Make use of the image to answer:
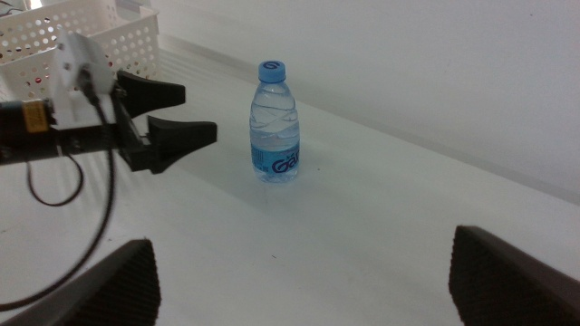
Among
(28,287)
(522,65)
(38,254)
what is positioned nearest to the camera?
(28,287)

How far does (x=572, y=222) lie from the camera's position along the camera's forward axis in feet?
1.72

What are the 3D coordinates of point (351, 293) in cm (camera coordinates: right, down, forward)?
(7.1, 13.6, 43.3)

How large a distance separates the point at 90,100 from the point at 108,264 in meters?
0.29

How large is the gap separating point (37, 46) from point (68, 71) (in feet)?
1.51

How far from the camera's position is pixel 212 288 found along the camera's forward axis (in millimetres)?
434

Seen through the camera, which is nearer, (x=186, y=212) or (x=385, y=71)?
(x=186, y=212)

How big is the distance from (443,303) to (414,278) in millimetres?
38

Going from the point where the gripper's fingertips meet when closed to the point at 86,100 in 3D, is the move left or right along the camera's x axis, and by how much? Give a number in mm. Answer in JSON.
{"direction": "left", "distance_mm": 179}

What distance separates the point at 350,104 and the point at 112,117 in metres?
0.46

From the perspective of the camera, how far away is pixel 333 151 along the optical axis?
2.059 ft

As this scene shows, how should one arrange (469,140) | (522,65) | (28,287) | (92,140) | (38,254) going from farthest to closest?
1. (469,140)
2. (522,65)
3. (38,254)
4. (28,287)
5. (92,140)

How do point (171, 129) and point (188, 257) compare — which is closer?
point (171, 129)

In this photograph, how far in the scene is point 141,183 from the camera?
1.839 ft

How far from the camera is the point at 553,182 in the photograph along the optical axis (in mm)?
594

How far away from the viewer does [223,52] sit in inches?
34.26

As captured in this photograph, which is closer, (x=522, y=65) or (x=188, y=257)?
(x=188, y=257)

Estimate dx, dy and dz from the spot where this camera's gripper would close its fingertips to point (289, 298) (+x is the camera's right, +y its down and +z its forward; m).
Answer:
(-0.001, 0.107, 0.308)

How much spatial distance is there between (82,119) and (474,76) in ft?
1.67

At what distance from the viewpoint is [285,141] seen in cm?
52.4

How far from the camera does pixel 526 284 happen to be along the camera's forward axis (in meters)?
0.09

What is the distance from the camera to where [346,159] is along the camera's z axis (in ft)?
2.02

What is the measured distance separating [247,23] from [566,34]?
1.688 ft

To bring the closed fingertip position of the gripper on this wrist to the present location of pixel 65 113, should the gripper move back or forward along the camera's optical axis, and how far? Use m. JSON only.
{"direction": "forward", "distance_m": 0.240}

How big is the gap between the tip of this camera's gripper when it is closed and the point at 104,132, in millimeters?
314

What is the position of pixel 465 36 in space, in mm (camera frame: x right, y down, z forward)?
(251, -177, 568)

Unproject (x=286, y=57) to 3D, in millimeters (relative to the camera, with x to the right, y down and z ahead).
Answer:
(6, -202, 769)
